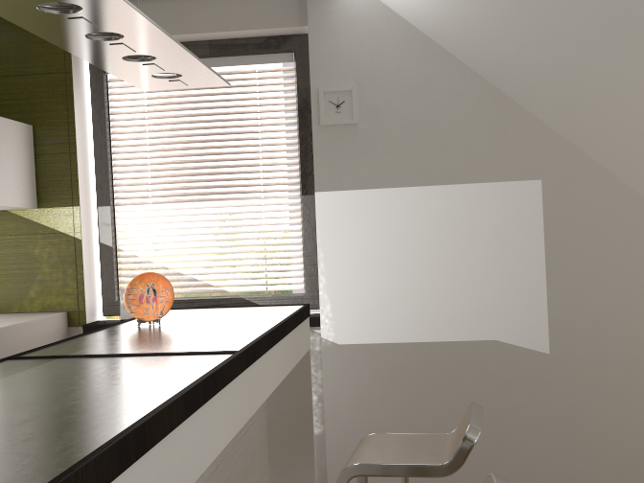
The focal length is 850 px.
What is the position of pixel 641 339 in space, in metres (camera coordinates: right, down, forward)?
(1.53, 0.47, 4.05)

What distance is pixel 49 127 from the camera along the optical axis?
4457 millimetres

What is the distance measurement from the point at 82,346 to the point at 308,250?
6.82 feet

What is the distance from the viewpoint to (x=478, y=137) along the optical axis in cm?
412

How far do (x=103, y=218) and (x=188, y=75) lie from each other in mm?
1912

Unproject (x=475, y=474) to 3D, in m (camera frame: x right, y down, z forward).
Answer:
(0.76, 1.15, 4.14)

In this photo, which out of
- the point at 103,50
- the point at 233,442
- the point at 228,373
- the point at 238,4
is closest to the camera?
the point at 228,373

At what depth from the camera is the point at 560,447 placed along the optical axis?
409cm

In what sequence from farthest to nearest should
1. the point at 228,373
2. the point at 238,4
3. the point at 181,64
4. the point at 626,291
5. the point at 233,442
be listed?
the point at 238,4 → the point at 626,291 → the point at 233,442 → the point at 181,64 → the point at 228,373

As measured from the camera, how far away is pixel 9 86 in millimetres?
4479

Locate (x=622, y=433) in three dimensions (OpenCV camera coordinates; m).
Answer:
(1.45, 0.93, 4.06)

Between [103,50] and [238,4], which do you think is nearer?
[103,50]

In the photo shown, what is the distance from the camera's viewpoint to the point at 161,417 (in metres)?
1.50

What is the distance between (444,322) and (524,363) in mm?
436

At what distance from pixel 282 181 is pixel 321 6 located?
0.92m

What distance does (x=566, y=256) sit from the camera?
4.08 metres

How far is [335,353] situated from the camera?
4.20 metres

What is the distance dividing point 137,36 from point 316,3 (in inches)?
79.9

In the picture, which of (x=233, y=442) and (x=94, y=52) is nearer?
(x=94, y=52)

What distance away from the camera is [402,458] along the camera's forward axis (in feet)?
8.41

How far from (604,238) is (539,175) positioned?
429 mm

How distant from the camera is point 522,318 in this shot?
4.11 metres

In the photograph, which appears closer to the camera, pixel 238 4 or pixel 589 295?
pixel 589 295
